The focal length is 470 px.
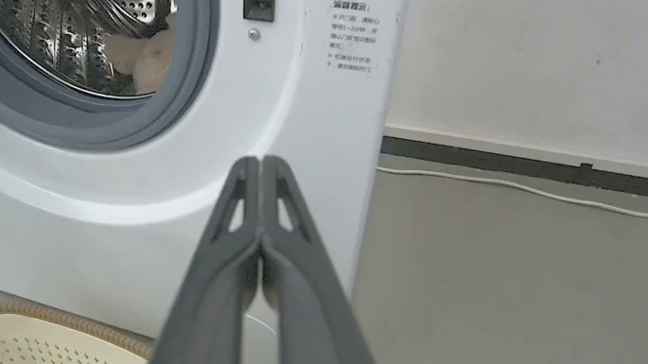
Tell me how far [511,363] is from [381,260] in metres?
0.223

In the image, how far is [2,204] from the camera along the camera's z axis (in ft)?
1.599

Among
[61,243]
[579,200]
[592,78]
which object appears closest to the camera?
[61,243]

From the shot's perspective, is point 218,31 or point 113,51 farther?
point 113,51

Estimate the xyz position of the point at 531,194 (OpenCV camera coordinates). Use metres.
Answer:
(0.382, 0.020, 0.941)

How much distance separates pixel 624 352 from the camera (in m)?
0.707

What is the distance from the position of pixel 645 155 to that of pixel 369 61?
2.639 feet

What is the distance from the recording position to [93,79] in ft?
2.049

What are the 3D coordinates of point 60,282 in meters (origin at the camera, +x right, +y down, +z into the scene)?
(-0.341, 0.132, 0.566)

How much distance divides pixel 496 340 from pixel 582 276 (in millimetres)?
207

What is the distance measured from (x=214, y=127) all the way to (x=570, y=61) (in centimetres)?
68.6

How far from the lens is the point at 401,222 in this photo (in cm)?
86.1

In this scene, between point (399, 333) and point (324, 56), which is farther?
point (399, 333)

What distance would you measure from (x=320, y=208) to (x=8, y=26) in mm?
426

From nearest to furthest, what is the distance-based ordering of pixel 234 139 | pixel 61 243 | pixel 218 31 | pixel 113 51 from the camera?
pixel 218 31
pixel 234 139
pixel 61 243
pixel 113 51

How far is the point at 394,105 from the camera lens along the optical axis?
0.946 metres

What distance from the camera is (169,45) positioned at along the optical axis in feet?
1.925

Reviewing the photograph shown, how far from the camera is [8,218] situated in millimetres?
502

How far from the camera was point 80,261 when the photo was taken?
52.3 centimetres

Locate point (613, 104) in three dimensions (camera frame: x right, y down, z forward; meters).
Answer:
(0.490, -0.135, 0.862)

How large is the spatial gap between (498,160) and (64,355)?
0.813 m

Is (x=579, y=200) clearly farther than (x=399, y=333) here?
Yes

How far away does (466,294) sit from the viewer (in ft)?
2.487
